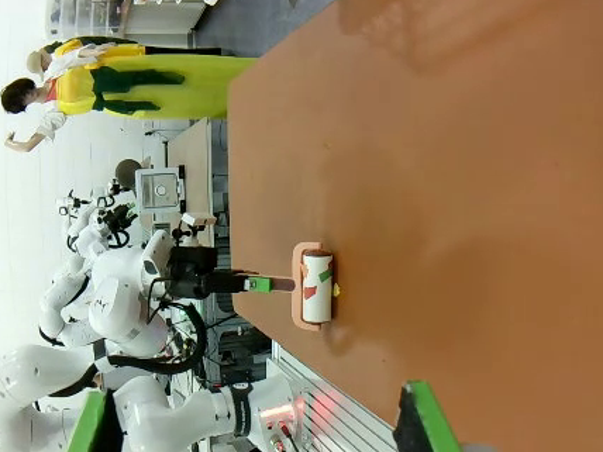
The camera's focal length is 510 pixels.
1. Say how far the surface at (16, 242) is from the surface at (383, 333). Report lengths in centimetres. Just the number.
395.3
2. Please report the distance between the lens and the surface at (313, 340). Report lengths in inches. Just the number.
36.0
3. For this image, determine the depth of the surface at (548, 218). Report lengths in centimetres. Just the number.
41.2
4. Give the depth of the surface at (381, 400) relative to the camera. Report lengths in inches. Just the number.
27.1
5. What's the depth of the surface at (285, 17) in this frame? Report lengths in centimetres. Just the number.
296.9
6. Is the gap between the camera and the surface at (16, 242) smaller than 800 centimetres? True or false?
True.
